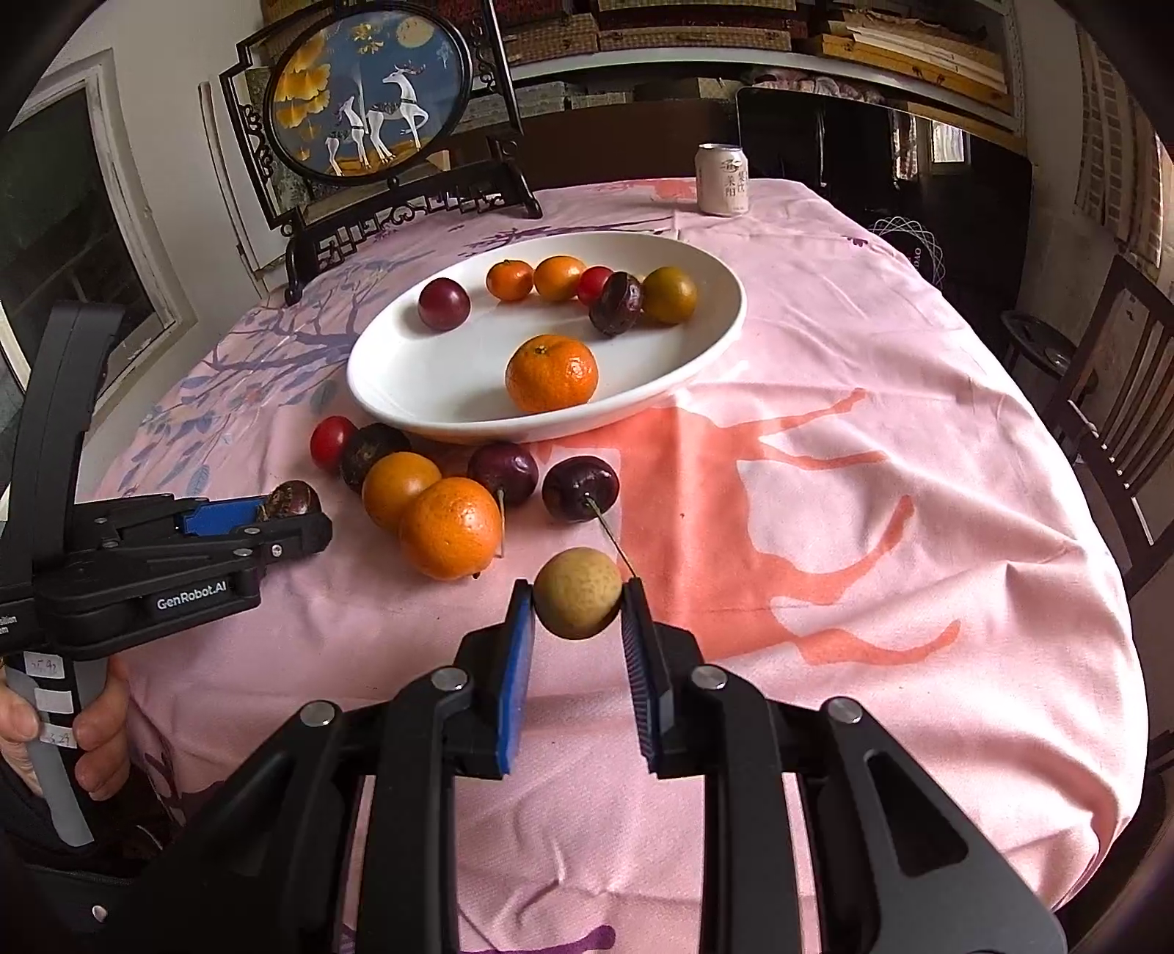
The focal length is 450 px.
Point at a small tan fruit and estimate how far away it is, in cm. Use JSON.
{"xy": [577, 588], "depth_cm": 11.2}
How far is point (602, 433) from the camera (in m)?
0.23
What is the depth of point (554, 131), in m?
1.00
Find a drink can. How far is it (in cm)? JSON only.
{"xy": [723, 170], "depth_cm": 41.8}
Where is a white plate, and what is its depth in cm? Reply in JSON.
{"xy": [425, 382], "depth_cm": 27.4}
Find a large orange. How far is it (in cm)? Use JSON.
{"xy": [552, 372], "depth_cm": 20.5}
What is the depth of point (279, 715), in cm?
13.6
